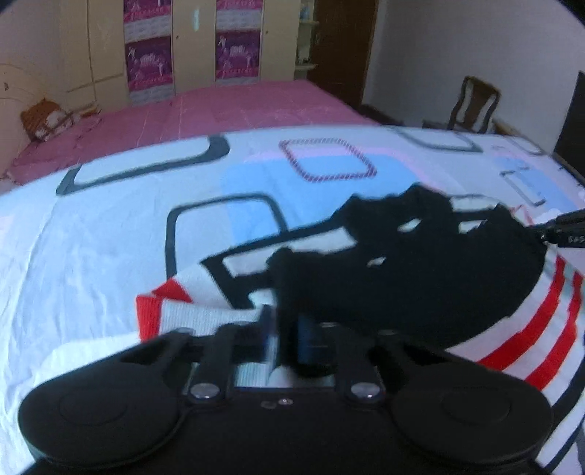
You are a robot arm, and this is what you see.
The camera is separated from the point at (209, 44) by 171 cm.
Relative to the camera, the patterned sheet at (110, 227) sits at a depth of 22 cm.
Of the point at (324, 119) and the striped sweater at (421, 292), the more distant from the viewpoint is the point at (324, 119).
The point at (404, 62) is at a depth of 235 cm.
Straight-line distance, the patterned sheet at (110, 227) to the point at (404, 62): 334 cm.
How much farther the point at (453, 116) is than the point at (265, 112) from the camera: 85 cm.
